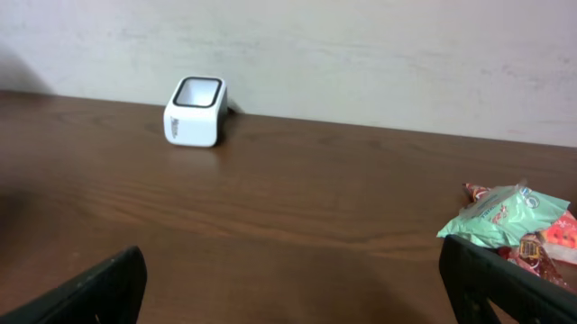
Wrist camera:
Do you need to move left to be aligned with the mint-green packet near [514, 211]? nope
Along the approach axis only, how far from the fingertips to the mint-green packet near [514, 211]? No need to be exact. 20 centimetres
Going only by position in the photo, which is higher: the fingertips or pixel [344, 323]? the fingertips
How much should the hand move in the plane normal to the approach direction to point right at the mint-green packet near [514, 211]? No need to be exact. right: 25 centimetres; down: 11 centimetres
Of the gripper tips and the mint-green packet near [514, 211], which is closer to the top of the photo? the mint-green packet near [514, 211]
